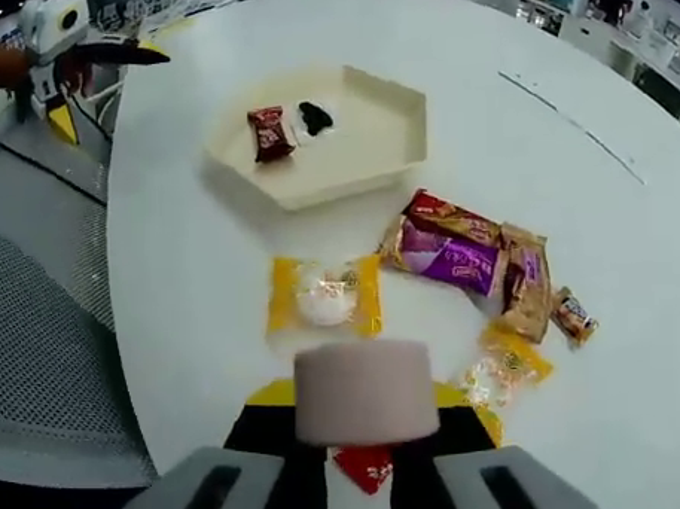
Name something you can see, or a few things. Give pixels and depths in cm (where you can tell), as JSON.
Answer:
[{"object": "grey mesh chair", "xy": [9, 326]}, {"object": "pale pink block", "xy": [363, 390], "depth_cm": 5.7}, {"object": "white oval table", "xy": [634, 148]}, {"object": "red-brown wrapped bar", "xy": [270, 133], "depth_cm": 27.2}, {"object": "cream hexagonal tray", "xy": [403, 103], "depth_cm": 29.9}, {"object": "red wrapper", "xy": [366, 469], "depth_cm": 13.7}]

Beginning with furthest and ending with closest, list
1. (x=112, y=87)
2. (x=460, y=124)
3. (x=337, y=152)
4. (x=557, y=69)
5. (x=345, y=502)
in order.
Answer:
(x=112, y=87) > (x=557, y=69) > (x=460, y=124) > (x=337, y=152) > (x=345, y=502)

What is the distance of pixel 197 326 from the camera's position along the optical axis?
0.630 ft

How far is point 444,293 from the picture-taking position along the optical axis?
199mm

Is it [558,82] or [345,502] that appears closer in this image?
[345,502]

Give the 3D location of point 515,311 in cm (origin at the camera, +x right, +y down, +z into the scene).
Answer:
(10.9, 3.7, 17.3)

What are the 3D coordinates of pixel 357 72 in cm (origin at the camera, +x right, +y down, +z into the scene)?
(1.8, -20.9, 31.8)

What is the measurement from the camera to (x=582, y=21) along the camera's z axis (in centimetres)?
119.0

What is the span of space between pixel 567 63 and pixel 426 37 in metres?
0.37

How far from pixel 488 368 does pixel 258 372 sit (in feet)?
0.45

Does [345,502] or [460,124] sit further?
[460,124]

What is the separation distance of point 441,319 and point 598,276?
15.3 cm

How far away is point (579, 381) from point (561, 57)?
0.78 meters

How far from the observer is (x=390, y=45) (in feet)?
1.50

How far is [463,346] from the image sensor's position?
17.8 centimetres

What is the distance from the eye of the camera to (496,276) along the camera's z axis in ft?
0.61

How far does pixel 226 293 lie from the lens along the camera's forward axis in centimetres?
20.6

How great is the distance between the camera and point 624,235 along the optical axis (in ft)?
0.71
